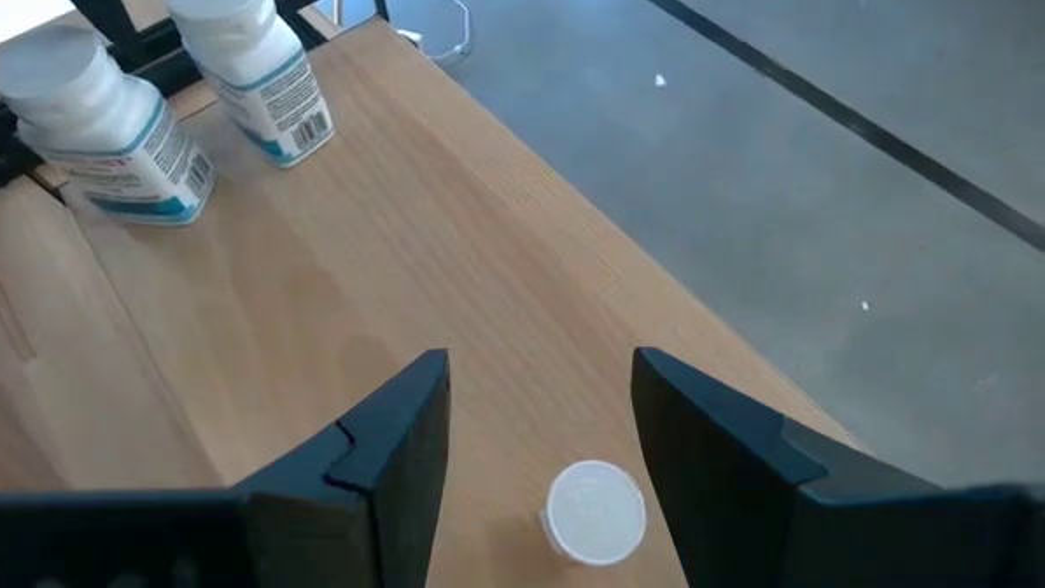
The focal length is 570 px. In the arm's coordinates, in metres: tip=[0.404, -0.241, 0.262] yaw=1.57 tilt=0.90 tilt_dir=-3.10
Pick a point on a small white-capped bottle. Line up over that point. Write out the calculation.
Small white-capped bottle: pixel (594, 513)
Where the gripper would land: (539, 489)
Gap right in the image ~ 0.013 m
Gap up in the image ~ -0.017 m
Image right, in the arm's axes = (cos(yaw), sin(yaw)) = (cos(1.57), sin(1.57)) = (0.001, 1.000)
Image up, in the arm's axes = (-sin(yaw), cos(yaw)) = (-1.000, 0.001)
Move = gap right * image right + gap up * image up = 0.013 * (0.001, 1.000) + (-0.017) * (-1.000, 0.001) = (0.017, 0.013) m
New position = tip + move = (0.404, -0.241) + (0.017, 0.013) = (0.421, -0.228) m
Distance to move = sqrt(0.017**2 + 0.013**2) = 0.021 m
Already lined up (within 0.02 m)? 0.021 >= 0.02, so no
